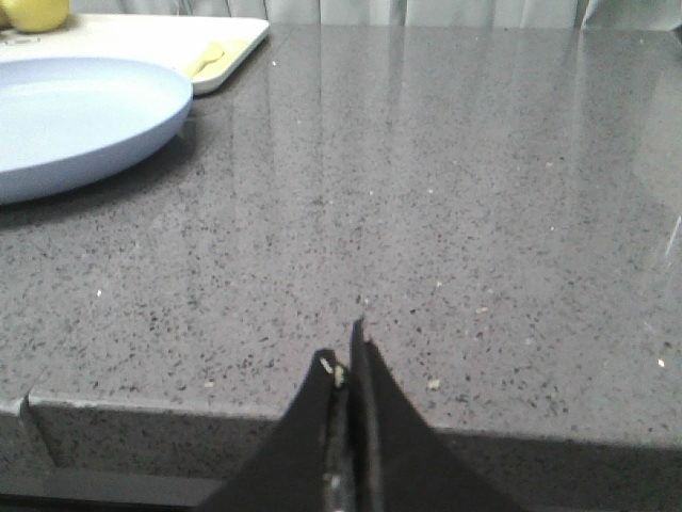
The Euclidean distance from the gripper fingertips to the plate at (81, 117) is 0.362 meters.
